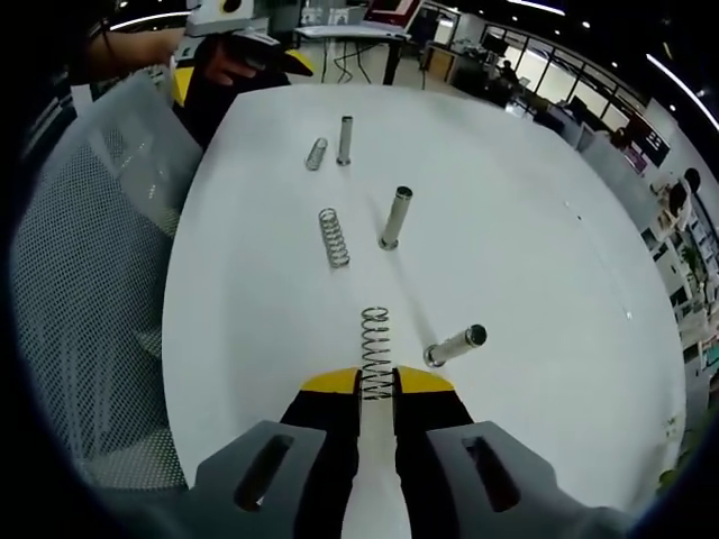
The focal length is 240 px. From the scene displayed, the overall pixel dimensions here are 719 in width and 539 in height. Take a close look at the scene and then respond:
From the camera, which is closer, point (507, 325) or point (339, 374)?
point (339, 374)

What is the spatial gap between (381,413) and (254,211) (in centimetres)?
19.8

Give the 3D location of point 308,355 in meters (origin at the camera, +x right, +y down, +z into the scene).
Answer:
(-0.039, 0.058, 0.144)

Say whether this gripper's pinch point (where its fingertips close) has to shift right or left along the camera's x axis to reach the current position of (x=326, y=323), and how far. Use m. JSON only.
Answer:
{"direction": "left", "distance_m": 0.033}

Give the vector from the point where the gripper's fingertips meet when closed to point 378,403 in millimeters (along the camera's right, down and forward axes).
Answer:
(2, 26, 7)

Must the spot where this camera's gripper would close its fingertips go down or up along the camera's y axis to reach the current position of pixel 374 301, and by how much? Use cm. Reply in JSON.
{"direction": "up", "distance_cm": 3.6}

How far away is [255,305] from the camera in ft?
0.510

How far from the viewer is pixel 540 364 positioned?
6.19 inches

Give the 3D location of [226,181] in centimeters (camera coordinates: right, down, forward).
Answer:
(-15.9, -9.5, 22.0)

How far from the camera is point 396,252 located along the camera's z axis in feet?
0.651

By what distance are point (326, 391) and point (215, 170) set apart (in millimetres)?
280

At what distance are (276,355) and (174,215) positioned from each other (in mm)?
206

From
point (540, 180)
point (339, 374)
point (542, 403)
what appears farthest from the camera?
point (540, 180)

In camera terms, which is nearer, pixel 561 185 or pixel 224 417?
pixel 224 417

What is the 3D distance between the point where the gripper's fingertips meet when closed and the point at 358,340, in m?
0.033

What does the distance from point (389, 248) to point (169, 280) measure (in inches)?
7.71

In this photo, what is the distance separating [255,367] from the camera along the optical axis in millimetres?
133

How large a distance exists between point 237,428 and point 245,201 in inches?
7.81

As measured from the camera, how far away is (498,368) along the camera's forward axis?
0.153m

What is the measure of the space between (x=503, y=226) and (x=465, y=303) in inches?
4.97

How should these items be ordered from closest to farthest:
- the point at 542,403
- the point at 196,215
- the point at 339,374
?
the point at 339,374 < the point at 542,403 < the point at 196,215

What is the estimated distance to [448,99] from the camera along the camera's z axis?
51.2 centimetres

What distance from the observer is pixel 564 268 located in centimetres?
22.6

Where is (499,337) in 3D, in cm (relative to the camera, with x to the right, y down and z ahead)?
(10.7, 5.9, 16.8)

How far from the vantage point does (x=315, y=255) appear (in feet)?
0.609

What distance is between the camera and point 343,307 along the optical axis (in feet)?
0.544

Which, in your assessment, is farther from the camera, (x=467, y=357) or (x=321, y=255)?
(x=321, y=255)
